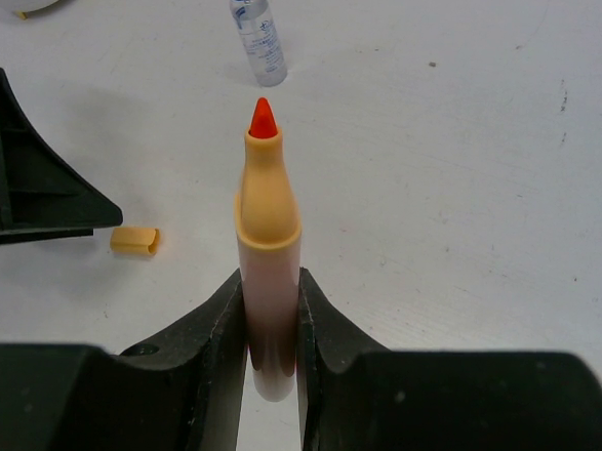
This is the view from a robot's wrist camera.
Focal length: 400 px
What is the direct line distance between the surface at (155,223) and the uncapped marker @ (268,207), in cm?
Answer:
Around 29.5 centimetres, point to point.
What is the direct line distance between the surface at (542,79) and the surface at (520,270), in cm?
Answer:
Around 17.3 centimetres, point to point.
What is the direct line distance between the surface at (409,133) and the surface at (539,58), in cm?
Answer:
Around 13.2 centimetres, point to point.
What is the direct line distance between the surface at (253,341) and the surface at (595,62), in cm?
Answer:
Around 37.8 centimetres, point to point.
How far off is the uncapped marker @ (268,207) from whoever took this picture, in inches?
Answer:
Roughly 3.3 inches.
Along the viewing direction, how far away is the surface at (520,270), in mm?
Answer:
Looks like 277 millimetres.
